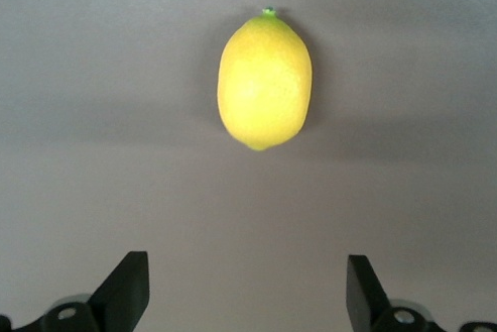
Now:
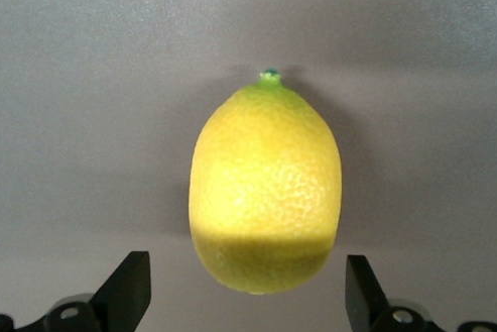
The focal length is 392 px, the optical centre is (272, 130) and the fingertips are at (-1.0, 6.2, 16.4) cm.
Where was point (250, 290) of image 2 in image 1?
[255, 144]
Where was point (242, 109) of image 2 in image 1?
[252, 30]
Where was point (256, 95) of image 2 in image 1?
[260, 22]
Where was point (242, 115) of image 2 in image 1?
[252, 33]
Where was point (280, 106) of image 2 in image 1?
[275, 28]
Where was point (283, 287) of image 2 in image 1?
[275, 139]
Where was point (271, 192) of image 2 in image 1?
[269, 77]
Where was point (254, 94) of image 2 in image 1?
[259, 21]
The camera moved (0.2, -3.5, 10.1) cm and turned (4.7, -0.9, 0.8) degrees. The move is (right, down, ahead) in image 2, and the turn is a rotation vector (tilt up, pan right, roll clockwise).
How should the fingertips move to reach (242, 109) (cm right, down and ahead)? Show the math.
Match in image 1: (252, 30)
Lens distortion: small
Corrected for the turn = (252, 30) rotated by (-4.7, 0.9, -0.8) degrees = (257, 64)
Parallax in y = 64 - 109 = -45 px
Pixels from centre = 64 - 130 = -66 px
Depth = (focal length × move down - pixels from centre × move ahead) / parallax = (392 × (-3.5) - (-66) × 10.1) / (-45) = (-1372 - (-666.6)) / (-45) = -705.4 / (-45) = 15.7 cm
Right of the camera = (x - centre x) × depth / focal length = (242 - 272) × 15.7 / 392 = -1.2 cm
Down from the camera = (y - centre y) × depth / focal length = (109 - 130) × 15.7 / 392 = -0.8 cm
From the fingertips = (right, down, depth) - fingertips = (-1.2, -0.8, 15.7) - (-1.0, 6.2, 16.4) = (-0.2, -7.0, -0.7) cm
Between the fingers? no
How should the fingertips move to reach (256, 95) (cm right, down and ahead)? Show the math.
Match in image 1: (260, 22)
Lens distortion: small
Corrected for the turn = (260, 22) rotated by (-4.7, 0.9, -0.8) degrees = (265, 56)
Parallax in y = 56 - 95 = -39 px
Pixels from centre = 56 - 130 = -74 px
Depth = (focal length × move down - pixels from centre × move ahead) / parallax = (392 × (-3.5) - (-74) × 10.1) / (-39) = (-1372 - (-747.4)) / (-39) = -624.6 / (-39) = 16.0 cm
Right of the camera = (x - centre x) × depth / focal length = (256 - 272) × 16.0 / 392 = -0.7 cm
Down from the camera = (y - centre y) × depth / focal length = (95 - 130) × 16.0 / 392 = -1.4 cm
From the fingertips = (right, down, depth) - fingertips = (-0.7, -1.4, 16.0) - (-1.0, 6.2, 16.4) = (0.3, -7.6, -0.4) cm
Between the fingers? no
